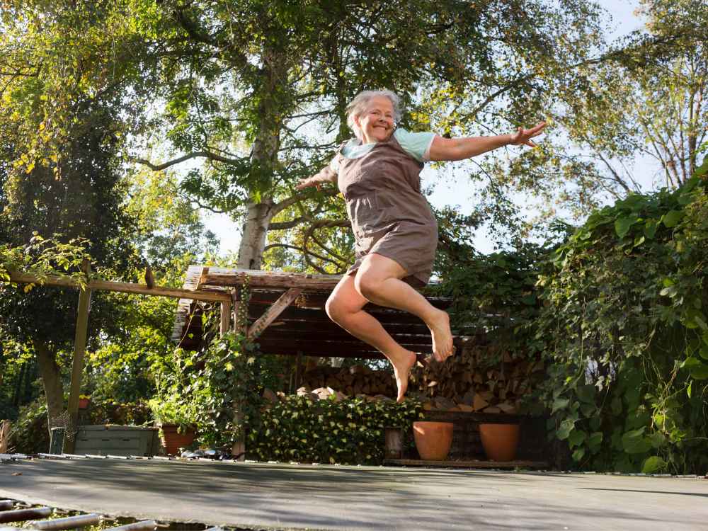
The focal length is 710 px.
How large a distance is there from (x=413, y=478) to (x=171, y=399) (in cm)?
518

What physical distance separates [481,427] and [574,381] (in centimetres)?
194

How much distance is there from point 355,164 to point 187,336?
8.09 meters

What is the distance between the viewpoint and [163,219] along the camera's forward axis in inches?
728

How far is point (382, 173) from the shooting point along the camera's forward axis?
282cm

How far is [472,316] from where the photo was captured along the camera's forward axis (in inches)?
292

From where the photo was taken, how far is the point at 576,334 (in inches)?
226

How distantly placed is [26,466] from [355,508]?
4.63 ft

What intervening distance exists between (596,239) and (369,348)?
5.57 meters

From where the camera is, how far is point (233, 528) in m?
1.35

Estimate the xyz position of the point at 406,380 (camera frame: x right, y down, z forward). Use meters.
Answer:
(0.23, 0.50, 3.08)

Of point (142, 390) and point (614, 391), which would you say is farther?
point (142, 390)

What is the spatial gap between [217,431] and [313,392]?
166 centimetres

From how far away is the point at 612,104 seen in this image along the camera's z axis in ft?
45.1

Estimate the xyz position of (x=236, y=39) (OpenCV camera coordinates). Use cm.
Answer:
(-153, -295, 920)

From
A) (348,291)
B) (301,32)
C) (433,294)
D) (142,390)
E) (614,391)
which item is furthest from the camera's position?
(142,390)

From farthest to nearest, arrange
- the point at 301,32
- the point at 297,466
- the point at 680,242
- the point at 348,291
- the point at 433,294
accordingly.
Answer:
the point at 301,32
the point at 433,294
the point at 680,242
the point at 297,466
the point at 348,291

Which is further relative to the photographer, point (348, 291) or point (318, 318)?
point (318, 318)

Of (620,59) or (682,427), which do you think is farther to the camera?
(620,59)

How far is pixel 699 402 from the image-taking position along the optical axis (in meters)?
4.78

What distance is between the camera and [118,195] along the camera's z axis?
47.8 feet

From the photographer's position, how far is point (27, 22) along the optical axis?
7.70 m

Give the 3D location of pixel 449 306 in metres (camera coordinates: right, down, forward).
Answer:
(1.09, 0.46, 8.02)
